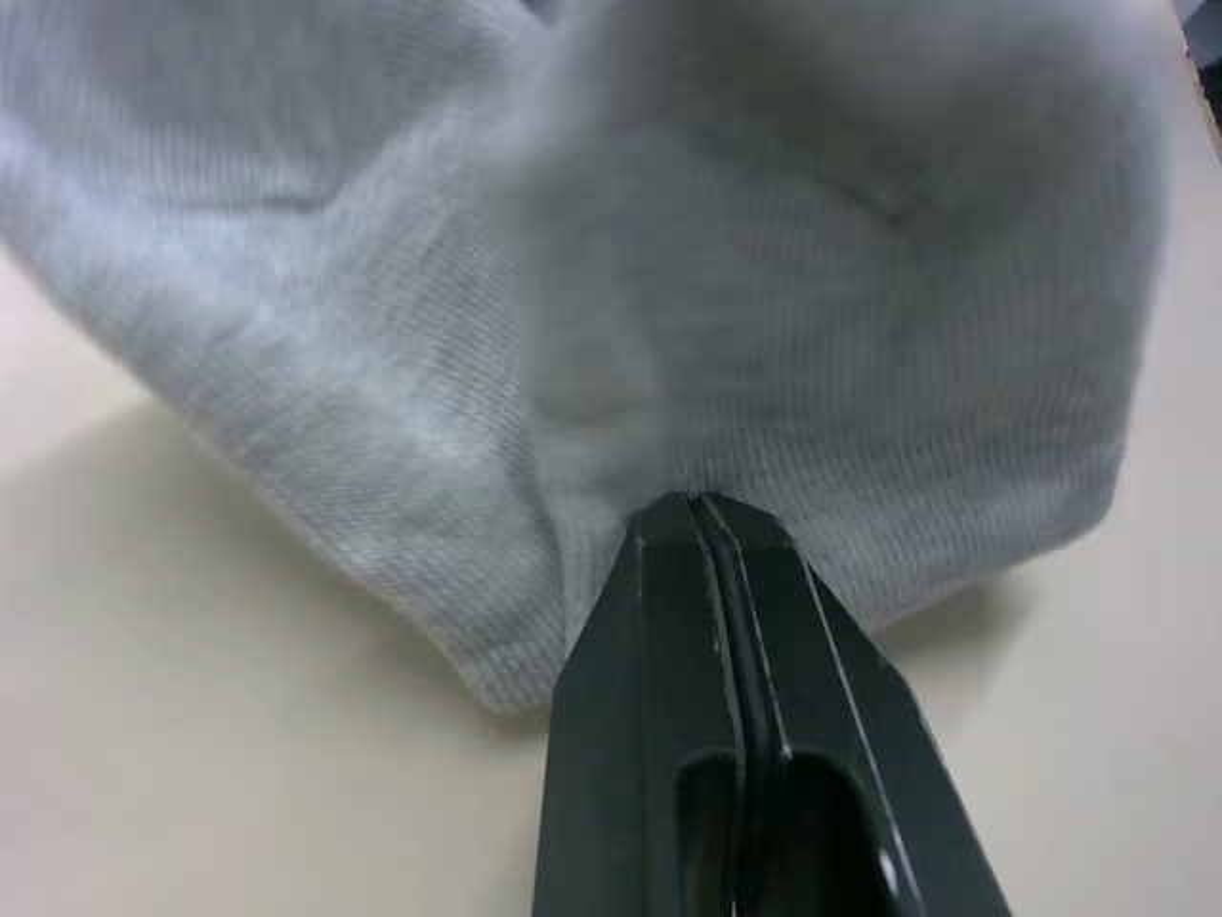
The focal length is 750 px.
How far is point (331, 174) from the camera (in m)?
0.100
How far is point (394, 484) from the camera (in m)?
0.085
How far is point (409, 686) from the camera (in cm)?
8.6
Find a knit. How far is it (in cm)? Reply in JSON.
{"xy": [766, 251], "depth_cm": 8.6}
